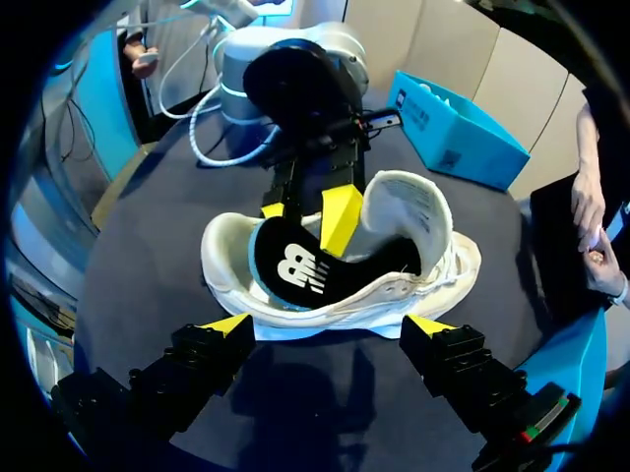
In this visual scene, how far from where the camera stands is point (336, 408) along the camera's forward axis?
0.152 meters

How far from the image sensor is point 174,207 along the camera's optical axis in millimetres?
249

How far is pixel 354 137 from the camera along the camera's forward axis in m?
0.139

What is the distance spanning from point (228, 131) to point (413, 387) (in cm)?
55.2

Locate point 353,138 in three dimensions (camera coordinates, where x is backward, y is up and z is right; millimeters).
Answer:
(-138, 76, 18)

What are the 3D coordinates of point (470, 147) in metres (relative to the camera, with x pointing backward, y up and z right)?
(-0.319, 0.192, 0.288)

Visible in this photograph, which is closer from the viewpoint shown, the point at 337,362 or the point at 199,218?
the point at 337,362

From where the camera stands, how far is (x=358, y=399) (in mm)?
158

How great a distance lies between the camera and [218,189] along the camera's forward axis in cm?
27.7

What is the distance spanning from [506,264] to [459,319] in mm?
182

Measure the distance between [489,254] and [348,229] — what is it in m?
0.314

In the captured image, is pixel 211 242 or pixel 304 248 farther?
pixel 304 248

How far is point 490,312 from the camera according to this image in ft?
0.732

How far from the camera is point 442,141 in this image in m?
0.325

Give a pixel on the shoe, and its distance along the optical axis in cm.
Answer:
(394, 295), 12.3 cm

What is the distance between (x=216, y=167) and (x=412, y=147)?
1.382ft

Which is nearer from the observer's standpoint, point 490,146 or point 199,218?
point 199,218

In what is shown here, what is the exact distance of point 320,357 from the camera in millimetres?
180
